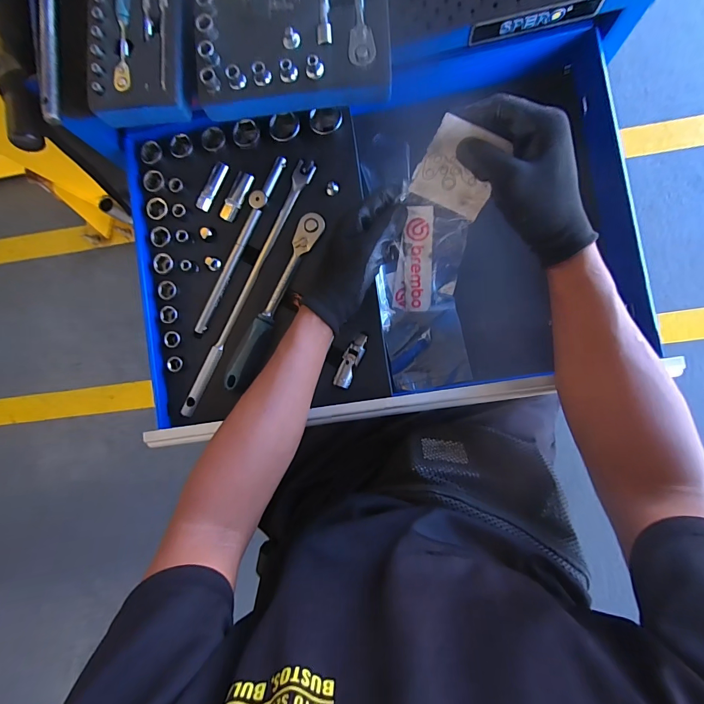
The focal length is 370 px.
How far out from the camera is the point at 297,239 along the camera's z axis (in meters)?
0.465

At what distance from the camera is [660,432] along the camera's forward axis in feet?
1.018

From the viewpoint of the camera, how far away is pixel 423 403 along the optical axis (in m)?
0.412

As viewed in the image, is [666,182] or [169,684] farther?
[666,182]

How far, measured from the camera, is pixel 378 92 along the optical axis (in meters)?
0.364

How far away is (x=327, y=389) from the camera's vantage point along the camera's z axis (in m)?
0.459

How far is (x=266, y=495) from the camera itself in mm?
379

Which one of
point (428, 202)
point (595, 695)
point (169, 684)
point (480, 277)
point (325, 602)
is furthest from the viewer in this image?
point (480, 277)

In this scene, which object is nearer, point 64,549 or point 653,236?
point 653,236

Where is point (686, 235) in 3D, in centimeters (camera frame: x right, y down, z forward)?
(108.8, -37.9, 119.8)

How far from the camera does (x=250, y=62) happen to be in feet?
1.156

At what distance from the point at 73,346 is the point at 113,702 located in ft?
5.734

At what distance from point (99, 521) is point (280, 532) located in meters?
1.756

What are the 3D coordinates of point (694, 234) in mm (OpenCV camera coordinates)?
(1116, -384, 1200)

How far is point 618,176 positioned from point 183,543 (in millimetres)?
584

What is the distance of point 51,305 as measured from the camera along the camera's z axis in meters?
1.510

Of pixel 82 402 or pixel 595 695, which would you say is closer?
pixel 595 695

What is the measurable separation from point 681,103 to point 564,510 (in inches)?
61.77

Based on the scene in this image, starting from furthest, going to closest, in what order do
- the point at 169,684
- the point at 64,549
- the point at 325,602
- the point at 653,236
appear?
the point at 64,549 > the point at 653,236 > the point at 325,602 > the point at 169,684

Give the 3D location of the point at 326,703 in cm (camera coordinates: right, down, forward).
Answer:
(-1.4, 19.2, 20.1)

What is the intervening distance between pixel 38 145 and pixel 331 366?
1.594 ft

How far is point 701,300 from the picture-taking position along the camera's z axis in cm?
120.2

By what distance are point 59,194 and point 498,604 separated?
167.3 centimetres
